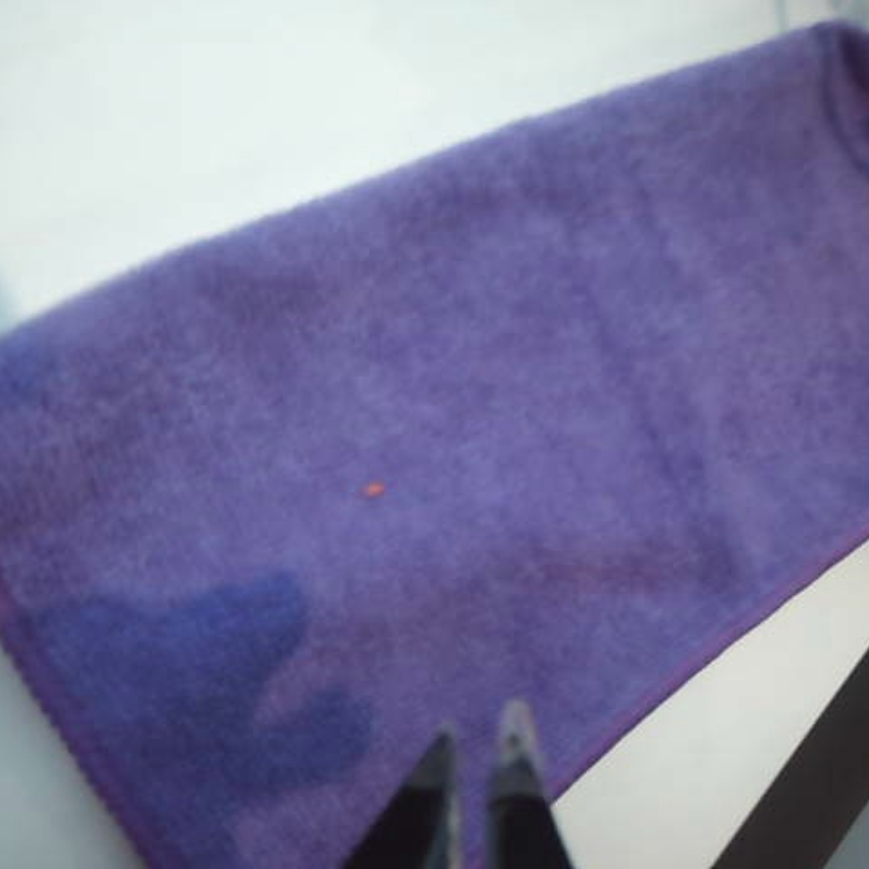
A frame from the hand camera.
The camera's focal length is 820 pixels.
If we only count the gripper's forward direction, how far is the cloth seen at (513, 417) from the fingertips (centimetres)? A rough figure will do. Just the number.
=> 12
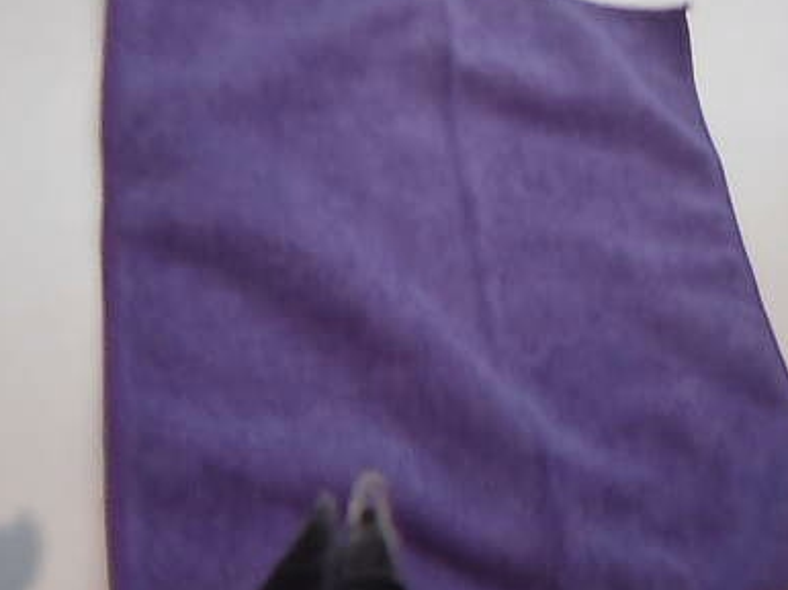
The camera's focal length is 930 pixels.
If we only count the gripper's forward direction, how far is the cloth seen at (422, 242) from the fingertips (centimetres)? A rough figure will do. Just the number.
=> 25
